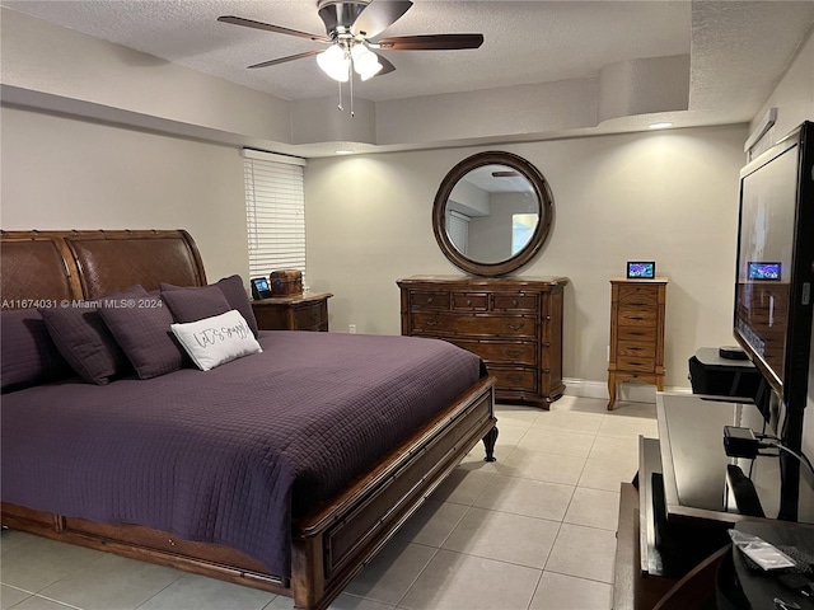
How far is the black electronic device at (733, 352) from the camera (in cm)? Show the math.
Edges: (718, 353), (746, 353)
Real size ≈ 15.3 cm
Size in the image = 746 − 718 = 28 px
Focal length ≈ 570 px
Depth = focal length × real size ÷ size in the image = 570 × 15.3 ÷ 28 = 311.5 cm
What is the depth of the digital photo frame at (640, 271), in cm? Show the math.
Edges: (626, 270), (655, 270)
Real size ≈ 23.5 cm
Size in the image = 655 − 626 = 29 px
Depth = focal length × real size ÷ size in the image = 570 × 23.5 ÷ 29 = 461.9 cm
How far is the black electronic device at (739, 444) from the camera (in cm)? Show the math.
Edges: (723, 442), (760, 442)
Real size ≈ 11.5 cm
Size in the image = 760 − 723 = 37 px
Depth = focal length × real size ÷ size in the image = 570 × 11.5 ÷ 37 = 177.2 cm
